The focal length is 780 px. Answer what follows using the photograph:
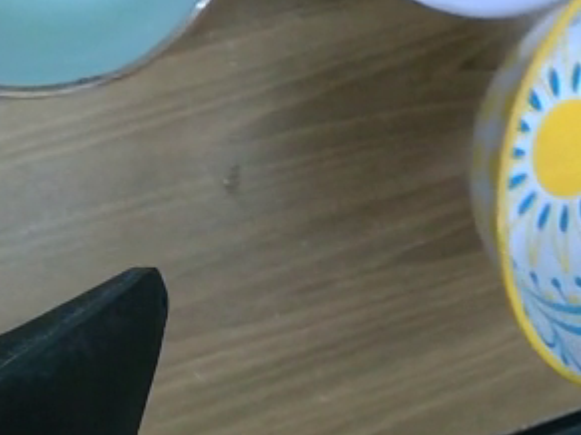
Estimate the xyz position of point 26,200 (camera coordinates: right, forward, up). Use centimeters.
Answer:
(-9.6, 30.7, 0.7)

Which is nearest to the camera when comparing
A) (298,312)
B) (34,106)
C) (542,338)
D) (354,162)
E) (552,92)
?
(542,338)

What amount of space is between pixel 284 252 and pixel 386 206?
0.046 meters

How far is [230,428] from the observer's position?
0.354 metres

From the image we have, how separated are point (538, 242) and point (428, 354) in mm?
133

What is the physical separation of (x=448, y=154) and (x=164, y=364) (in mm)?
146

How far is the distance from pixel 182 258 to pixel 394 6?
12.9cm

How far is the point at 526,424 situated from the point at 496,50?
0.608 feet

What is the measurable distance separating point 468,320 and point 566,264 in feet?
0.386

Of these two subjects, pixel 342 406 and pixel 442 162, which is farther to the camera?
pixel 342 406

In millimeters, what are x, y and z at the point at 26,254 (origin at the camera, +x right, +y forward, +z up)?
(-98, 315, -14)

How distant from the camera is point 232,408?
1.151 ft

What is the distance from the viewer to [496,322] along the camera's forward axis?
0.351m

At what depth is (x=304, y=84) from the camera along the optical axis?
301 mm

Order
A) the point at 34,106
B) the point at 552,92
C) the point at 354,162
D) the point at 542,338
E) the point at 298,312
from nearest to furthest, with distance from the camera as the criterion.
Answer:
1. the point at 542,338
2. the point at 552,92
3. the point at 34,106
4. the point at 354,162
5. the point at 298,312

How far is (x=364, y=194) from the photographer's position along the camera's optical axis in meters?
0.320

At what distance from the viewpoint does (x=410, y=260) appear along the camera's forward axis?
13.15 inches

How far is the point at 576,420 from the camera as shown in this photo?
14.89 inches

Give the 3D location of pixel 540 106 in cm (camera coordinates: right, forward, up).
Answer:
(7.4, 22.5, 3.3)

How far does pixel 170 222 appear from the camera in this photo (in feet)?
1.037

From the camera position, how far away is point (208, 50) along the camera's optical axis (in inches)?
11.54

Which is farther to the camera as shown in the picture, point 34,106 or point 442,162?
point 442,162

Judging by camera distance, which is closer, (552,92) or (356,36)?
(552,92)
